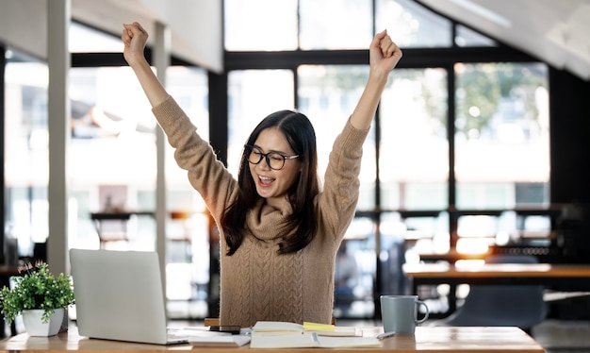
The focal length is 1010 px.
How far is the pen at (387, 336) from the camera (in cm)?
234.2
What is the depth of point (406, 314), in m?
2.41
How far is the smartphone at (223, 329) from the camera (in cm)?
241.4
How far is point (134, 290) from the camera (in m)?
2.22
